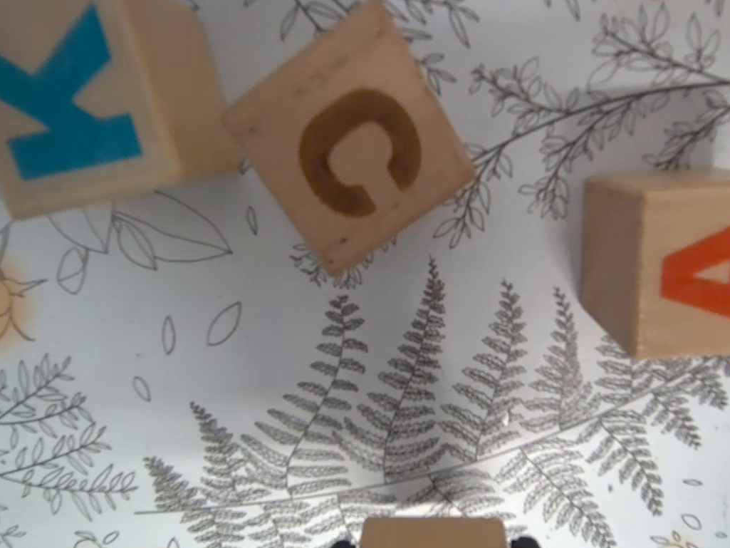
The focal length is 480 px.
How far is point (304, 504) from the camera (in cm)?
12.8
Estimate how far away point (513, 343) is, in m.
0.12
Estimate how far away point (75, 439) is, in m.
0.12
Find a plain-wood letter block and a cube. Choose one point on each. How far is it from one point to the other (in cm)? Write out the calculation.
Plain-wood letter block: pixel (345, 134), depth ≈ 7.5 cm
Cube: pixel (80, 65), depth ≈ 7.1 cm
Offset in the image plane ≈ 4.0 cm
Depth offset = 7.5 - 7.1 = 0.4 cm
Total distance = sqrt(offset in the image plane^2 + depth offset^2) = sqrt(4.0^2 + 0.4^2) = 4.0 cm
